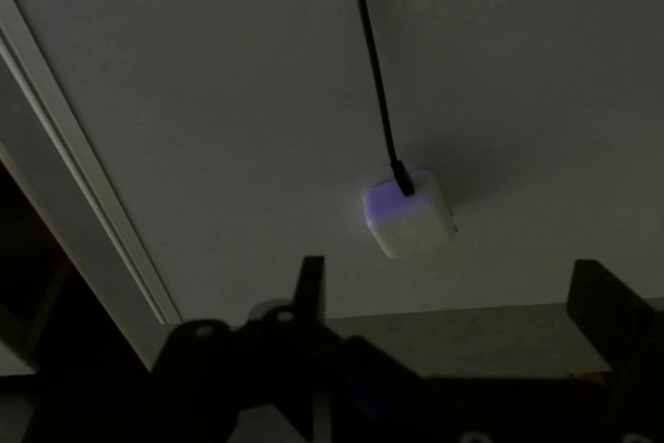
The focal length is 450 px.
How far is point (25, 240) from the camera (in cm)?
127.7
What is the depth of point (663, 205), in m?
0.317
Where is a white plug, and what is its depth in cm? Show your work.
Location: (409, 220)
Edges: (370, 229), (444, 202)
Apparent size = sqrt((444 - 370)^2 + (229 - 202)^2) = 79 px
Actual size: about 4.6 cm
Distance from the camera = focal length * actual size / apparent size = 450 * 4.6 / 79 = 26.2 cm
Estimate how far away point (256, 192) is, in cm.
27.4
